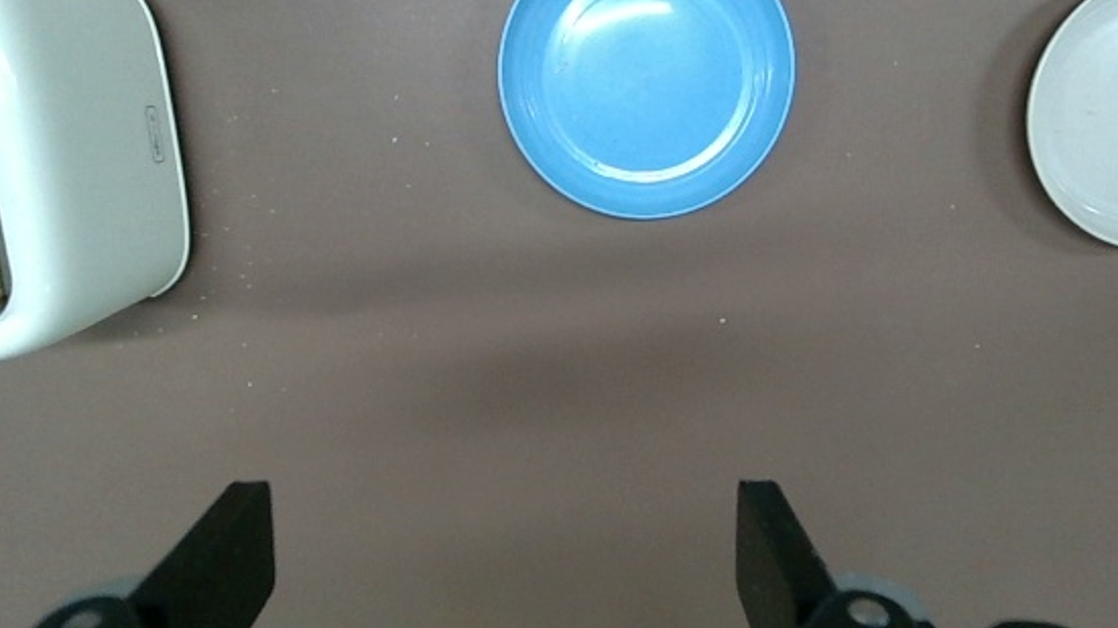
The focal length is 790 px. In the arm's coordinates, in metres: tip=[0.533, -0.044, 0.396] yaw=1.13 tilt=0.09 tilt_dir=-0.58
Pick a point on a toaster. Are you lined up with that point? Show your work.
Toaster: pixel (74, 171)
Spot straight below the gripper: (550, 184)
Error right in the image ~ -0.257 m
Error up in the image ~ 0.035 m
Image right, in the arm's axes = (cos(yaw), sin(yaw)) = (cos(1.13), sin(1.13)) = (0.427, 0.904)
Image up, in the arm's axes = (-sin(yaw), cos(yaw)) = (-0.904, 0.427)
Move = error right * image right + error up * image up = -0.257 * (0.427, 0.904) + 0.035 * (-0.904, 0.427) = (-0.141, -0.217) m
New position = tip + move = (0.533, -0.044) + (-0.141, -0.217) = (0.392, -0.261) m
Length of the move = sqrt((-0.141)**2 + (-0.217)**2) = 0.259 m
Lined up (within 0.02 m)? 0.259 >= 0.02, so no
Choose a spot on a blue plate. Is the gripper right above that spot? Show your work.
Blue plate: pixel (647, 70)
Spot straight below the gripper: (550, 184)
Error right in the image ~ 0.068 m
Error up in the image ~ 0.080 m
Image right, in the arm's axes = (cos(yaw), sin(yaw)) = (cos(1.13), sin(1.13)) = (0.427, 0.904)
Image up, in the arm's axes = (-sin(yaw), cos(yaw)) = (-0.904, 0.427)
Move = error right * image right + error up * image up = 0.068 * (0.427, 0.904) + 0.080 * (-0.904, 0.427) = (-0.043, 0.096) m
New position = tip + move = (0.533, -0.044) + (-0.043, 0.096) = (0.490, 0.052) m
Length of the move = sqrt((-0.043)**2 + 0.096**2) = 0.105 m
Lined up (within 0.02 m)? 0.105 >= 0.02, so no
